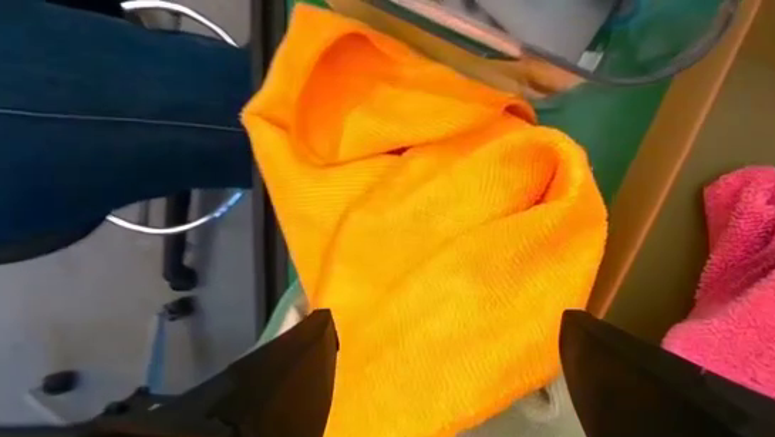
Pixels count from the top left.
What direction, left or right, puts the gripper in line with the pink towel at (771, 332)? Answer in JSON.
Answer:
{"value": "right"}
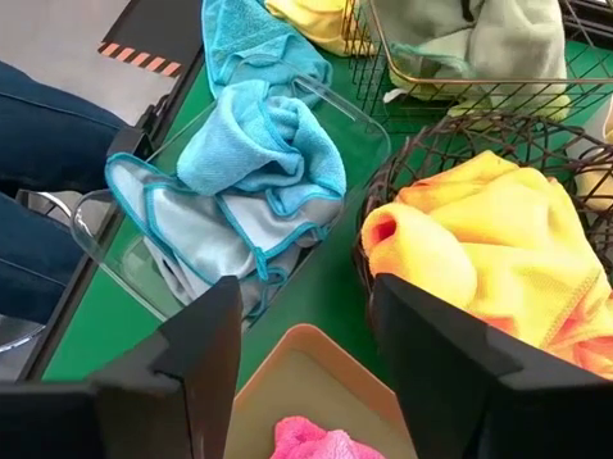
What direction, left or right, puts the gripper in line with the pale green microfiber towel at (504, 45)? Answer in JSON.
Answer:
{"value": "right"}
